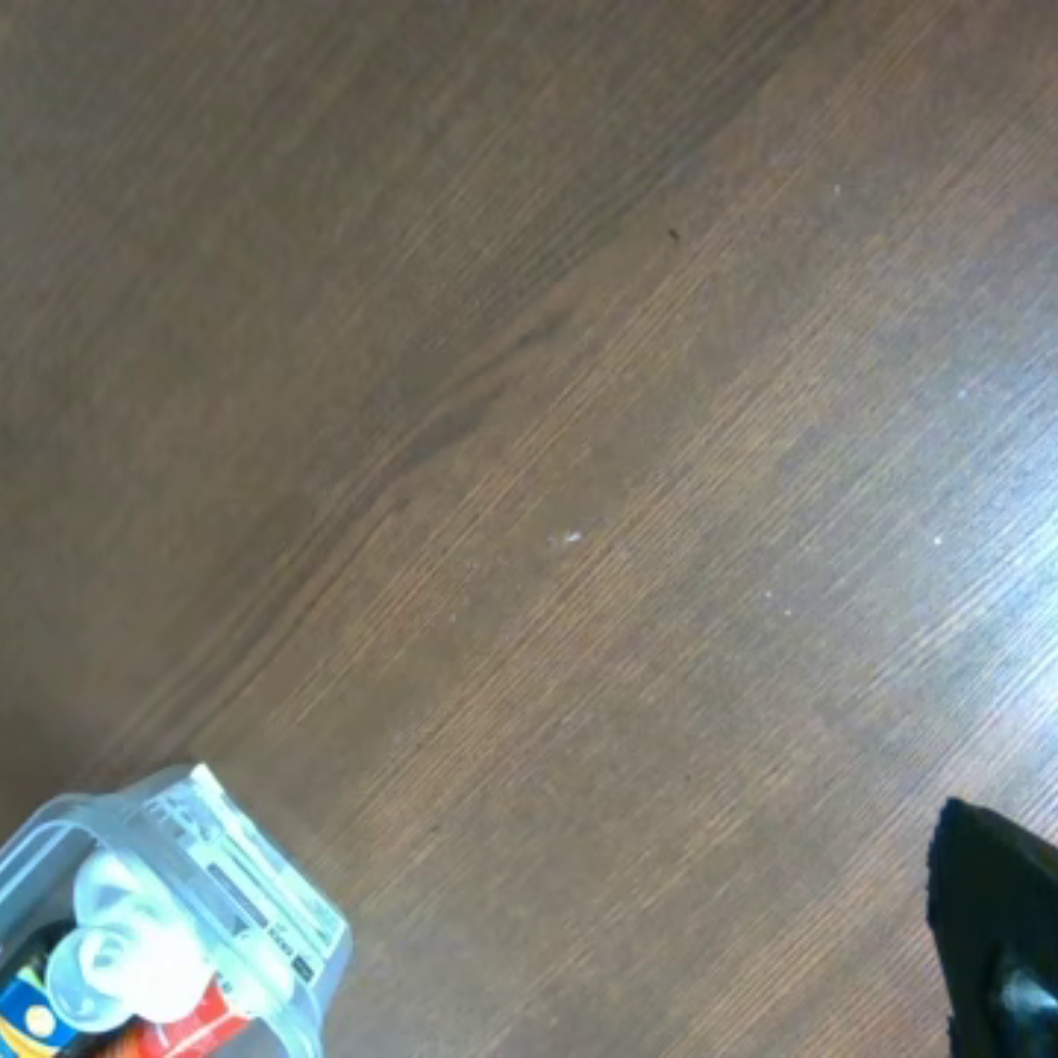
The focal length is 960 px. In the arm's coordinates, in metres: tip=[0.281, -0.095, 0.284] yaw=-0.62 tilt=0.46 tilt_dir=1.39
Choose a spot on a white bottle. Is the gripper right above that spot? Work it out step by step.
White bottle: at (127, 968)
Going straight down, the gripper lands at: (551, 601)
Offset right in the image ≈ -0.151 m
Offset up in the image ≈ -0.135 m
Image right, in the arm's axes = (cos(yaw), sin(yaw)) = (cos(-0.62), sin(-0.62)) = (0.814, -0.581)
Image up, in the arm's axes = (-sin(yaw), cos(yaw)) = (0.581, 0.814)
Move = offset right × image right + offset up × image up = -0.151 × (0.814, -0.581) + (-0.135) × (0.581, 0.814) = (-0.201, -0.022) m
Goal = tip + move = (0.281, -0.095) + (-0.201, -0.022) = (0.080, -0.117) m
Distance to move = √((-0.201)² + (-0.022)²) = 0.202 m
Lined up (within 0.02 m)? 0.202 ≥ 0.02, so no
